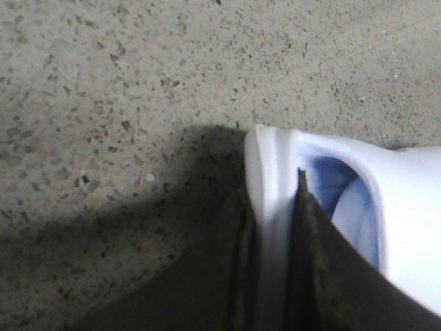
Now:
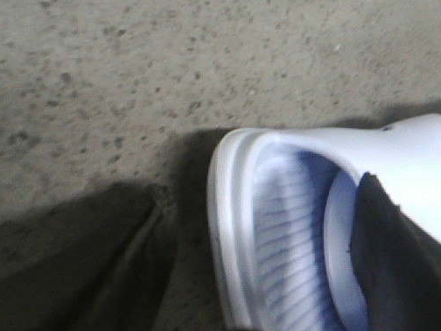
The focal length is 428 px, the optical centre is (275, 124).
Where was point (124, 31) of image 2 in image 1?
[178, 83]
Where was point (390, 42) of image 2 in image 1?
[411, 94]
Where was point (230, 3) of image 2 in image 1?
[270, 56]
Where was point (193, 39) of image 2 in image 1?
[236, 90]
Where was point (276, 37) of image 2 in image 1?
[309, 88]
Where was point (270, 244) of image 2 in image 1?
hidden
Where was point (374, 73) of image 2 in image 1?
[394, 124]
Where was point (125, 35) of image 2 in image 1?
[178, 86]
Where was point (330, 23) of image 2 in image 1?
[357, 75]
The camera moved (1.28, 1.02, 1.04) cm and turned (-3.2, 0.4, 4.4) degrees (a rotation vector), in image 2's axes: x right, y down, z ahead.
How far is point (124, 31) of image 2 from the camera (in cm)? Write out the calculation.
Match in image 1: (178, 83)
Lens distortion: small
Without the rotation = (178, 83) rotated by (3.2, -0.4, -4.4) degrees = (170, 66)
Disparity in x = 170 - 124 = 46 px
Pixels from centre = 170 - 275 = -105 px
Depth = (focal length * move right - pixels from centre * move ahead) / disparity = (428 * 1.28 - (-105) * 1.04) / 46 = (547.84 - (-109.2)) / 46 = 657.04 / 46 = 14.3 cm
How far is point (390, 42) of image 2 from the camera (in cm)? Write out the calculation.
Match in image 1: (411, 94)
Lens distortion: small
Without the rotation = (411, 94) rotated by (3.2, -0.4, -4.4) degrees = (405, 60)
Disparity in y = 60 - 42 = 18 px
Pixels from centre = 60 - 124 = -64 px
Depth = (focal length * move down - pixels from centre * move ahead) / disparity = (428 * 1.02 - (-64) * 1.04) / 18 = (436.56 - (-66.56)) / 18 = 503.12 / 18 = 28.0 cm
